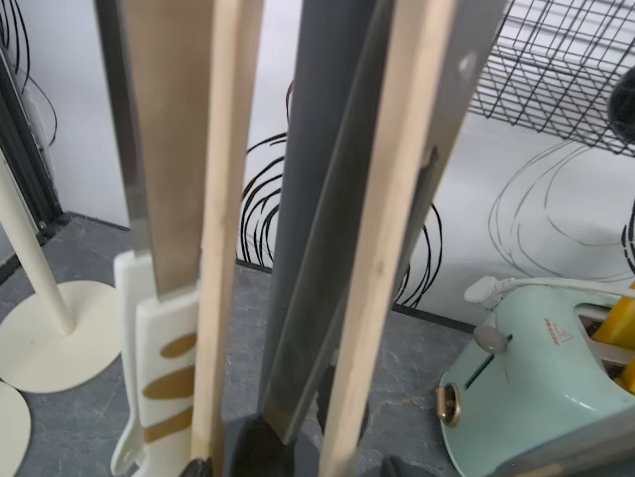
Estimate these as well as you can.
Query: For this image, determine the depth of the spot at pixel (615,181). Spell it out.
Result: forty centimetres
Query: In this picture, how far from the camera is the spot at pixel (68,164)? Spell it out.
Result: fifty-two centimetres
Query: Which is the more distant of the spot at pixel (568,150) and the spot at pixel (38,217)?
Result: the spot at pixel (38,217)
Query: Report the depth value at the spot at pixel (82,37). Spell it out.
Result: forty-one centimetres
Query: Depth estimate for the spot at pixel (582,319), please. Spell it out.
Result: thirty-two centimetres
Query: camera to the spot at pixel (628,328) distance pls
Spell it out.
Result: thirty-one centimetres
